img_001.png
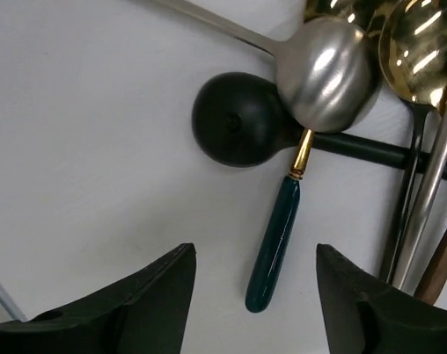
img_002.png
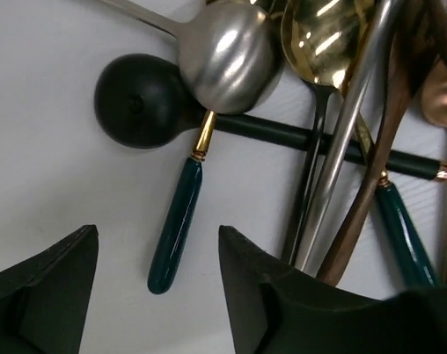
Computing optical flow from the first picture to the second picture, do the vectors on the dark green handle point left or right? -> left
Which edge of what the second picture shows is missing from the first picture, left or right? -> right
